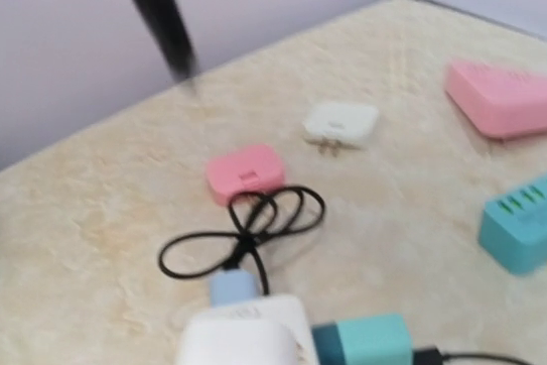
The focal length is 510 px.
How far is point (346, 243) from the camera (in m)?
0.38
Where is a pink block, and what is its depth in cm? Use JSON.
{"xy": [253, 168], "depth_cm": 44.4}
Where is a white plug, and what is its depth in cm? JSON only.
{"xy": [343, 123], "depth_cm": 46.7}
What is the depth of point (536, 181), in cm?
34.1
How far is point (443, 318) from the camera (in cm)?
31.3
